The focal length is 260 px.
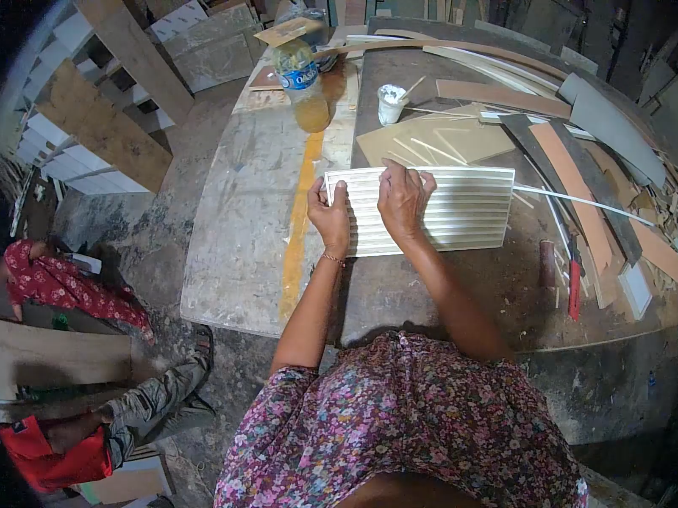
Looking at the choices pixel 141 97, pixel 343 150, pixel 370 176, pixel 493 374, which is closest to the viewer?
pixel 493 374

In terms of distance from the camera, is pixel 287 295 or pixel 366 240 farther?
pixel 287 295

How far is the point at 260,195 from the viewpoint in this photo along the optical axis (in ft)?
2.092

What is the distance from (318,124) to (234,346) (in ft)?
4.341

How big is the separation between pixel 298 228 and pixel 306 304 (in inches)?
10.28

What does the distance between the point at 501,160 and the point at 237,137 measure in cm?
75.1

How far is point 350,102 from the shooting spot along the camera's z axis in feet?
2.184

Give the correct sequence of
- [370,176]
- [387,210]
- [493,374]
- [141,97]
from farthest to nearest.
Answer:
[141,97] → [370,176] → [387,210] → [493,374]

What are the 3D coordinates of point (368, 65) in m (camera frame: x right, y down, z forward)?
(0.078, -0.590, 0.654)

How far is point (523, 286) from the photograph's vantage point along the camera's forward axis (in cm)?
44.1

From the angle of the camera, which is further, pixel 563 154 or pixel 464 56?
pixel 464 56

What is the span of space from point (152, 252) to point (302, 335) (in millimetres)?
2032

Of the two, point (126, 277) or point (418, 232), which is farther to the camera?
point (126, 277)

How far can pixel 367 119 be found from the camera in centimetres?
58.9

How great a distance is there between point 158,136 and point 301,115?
6.900 ft

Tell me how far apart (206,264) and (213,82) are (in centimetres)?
259.8

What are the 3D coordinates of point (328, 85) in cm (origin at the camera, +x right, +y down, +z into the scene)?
(-4.5, -55.8, 73.0)

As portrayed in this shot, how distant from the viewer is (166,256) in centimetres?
169.0

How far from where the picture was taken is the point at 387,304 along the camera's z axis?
0.473 m

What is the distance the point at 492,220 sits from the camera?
16.93 inches

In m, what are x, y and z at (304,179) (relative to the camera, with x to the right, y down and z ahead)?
(-0.087, -0.186, 0.628)

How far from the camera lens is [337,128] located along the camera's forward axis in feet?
2.162

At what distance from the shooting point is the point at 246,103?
0.742 metres
